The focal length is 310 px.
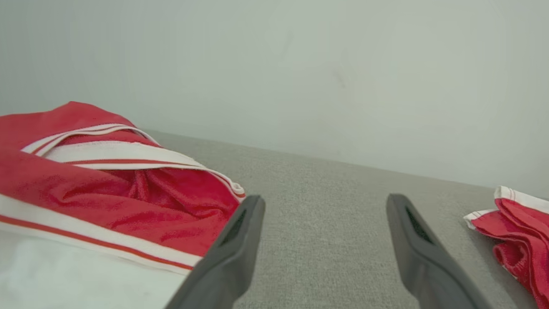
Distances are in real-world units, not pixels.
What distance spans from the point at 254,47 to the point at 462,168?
531 mm

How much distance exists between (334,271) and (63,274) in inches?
7.05

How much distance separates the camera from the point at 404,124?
61.7 centimetres

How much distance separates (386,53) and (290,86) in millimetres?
190

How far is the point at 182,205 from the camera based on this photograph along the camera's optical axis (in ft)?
0.819

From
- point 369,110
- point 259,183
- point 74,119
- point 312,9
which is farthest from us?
point 369,110

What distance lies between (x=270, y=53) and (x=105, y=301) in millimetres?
472

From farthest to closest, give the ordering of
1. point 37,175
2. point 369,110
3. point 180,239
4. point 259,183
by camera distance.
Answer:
point 369,110 > point 259,183 > point 180,239 > point 37,175

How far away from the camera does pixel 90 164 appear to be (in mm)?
230

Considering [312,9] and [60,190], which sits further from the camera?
[312,9]

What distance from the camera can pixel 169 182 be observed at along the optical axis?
249 millimetres

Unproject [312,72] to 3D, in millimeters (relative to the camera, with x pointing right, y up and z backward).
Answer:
(74, 152, -577)

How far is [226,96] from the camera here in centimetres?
59.4

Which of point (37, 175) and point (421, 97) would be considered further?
point (421, 97)

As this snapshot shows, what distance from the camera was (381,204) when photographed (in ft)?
1.072

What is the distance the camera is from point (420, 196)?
36.8cm

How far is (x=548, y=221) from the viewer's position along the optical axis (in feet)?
0.884

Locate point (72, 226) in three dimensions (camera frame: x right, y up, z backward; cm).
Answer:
(-13.1, -4.8, -21.4)

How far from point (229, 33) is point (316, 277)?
1.503 feet

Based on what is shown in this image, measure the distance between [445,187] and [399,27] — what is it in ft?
1.014

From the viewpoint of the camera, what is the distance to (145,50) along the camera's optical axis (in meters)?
0.565

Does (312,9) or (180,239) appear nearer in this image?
(180,239)

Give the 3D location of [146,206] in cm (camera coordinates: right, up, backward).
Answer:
(-9.2, -3.8, -23.5)
